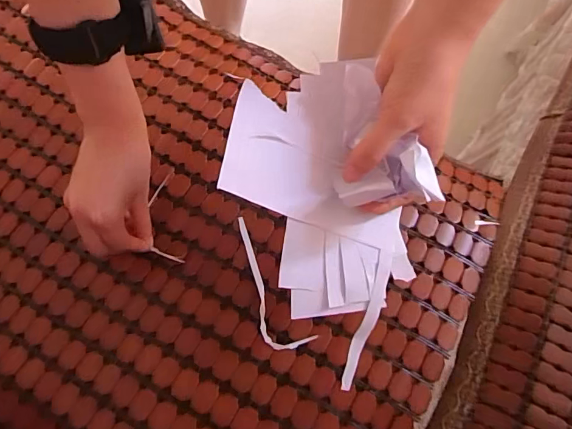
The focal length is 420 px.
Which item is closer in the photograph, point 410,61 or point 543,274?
point 410,61

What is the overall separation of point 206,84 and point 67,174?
16.5 centimetres

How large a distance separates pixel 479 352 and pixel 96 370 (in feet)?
1.046

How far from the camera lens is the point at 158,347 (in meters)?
0.341

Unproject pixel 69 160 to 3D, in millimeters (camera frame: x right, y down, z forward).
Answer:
(-211, -53, 398)

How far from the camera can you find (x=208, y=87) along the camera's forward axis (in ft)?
1.421

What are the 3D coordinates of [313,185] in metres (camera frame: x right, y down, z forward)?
(0.018, -0.020, 0.283)

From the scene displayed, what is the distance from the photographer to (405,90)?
25.5 centimetres

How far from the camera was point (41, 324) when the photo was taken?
34.2cm

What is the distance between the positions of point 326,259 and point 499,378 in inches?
7.24

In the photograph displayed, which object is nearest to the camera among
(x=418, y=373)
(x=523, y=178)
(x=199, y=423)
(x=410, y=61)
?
(x=410, y=61)

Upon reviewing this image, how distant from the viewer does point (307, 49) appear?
1091 mm

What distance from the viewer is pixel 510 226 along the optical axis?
0.417 m

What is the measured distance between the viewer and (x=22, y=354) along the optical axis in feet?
1.095

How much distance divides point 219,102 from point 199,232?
137mm

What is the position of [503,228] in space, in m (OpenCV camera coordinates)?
(0.208, 0.014, 0.418)

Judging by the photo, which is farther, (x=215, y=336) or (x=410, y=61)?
(x=215, y=336)

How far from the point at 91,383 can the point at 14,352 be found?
2.81 inches

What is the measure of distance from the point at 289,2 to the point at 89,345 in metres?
0.988

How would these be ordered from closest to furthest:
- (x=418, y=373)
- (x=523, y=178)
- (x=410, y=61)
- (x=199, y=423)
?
(x=410, y=61) → (x=199, y=423) → (x=418, y=373) → (x=523, y=178)

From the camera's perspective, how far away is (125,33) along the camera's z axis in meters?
0.295

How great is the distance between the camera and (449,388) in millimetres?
365
